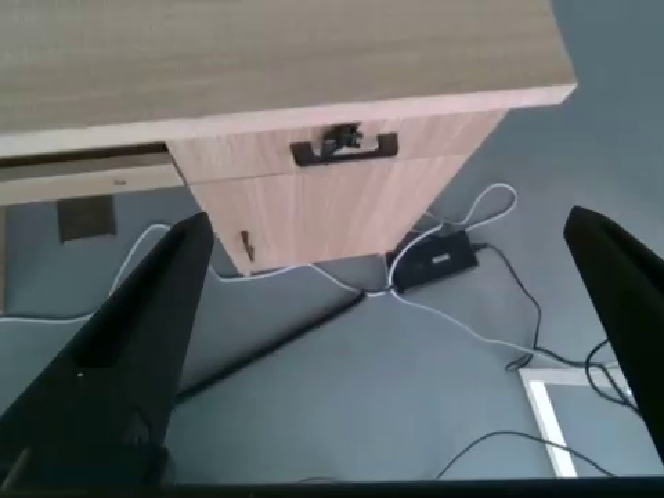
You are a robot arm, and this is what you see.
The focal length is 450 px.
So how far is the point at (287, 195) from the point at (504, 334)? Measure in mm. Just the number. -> 778
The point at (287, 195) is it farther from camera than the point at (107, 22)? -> yes
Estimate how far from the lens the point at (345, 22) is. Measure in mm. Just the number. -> 329
